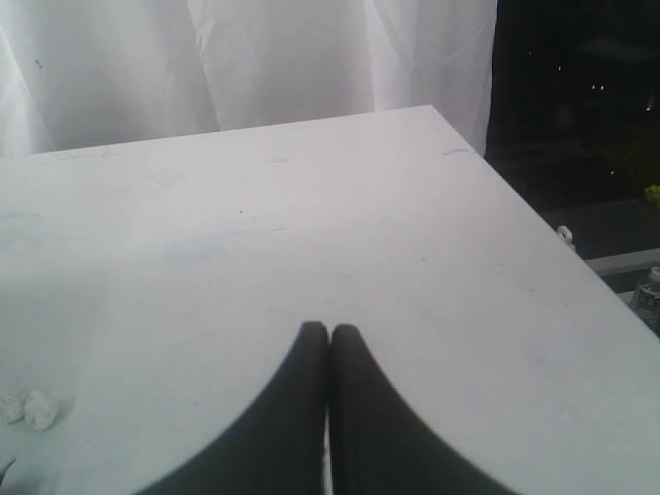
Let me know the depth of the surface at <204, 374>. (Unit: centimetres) 34.5 cm
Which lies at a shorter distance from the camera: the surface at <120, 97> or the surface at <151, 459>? the surface at <151, 459>
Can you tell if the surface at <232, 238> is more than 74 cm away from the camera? no
